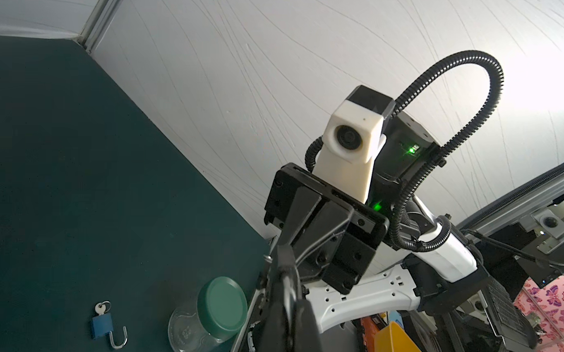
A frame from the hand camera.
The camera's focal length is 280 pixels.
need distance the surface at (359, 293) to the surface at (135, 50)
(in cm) 77.2cm.
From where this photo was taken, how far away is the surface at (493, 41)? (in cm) 56.3cm.
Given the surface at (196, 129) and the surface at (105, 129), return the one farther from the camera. The surface at (196, 129).
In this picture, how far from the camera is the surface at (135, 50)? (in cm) 73.7cm.
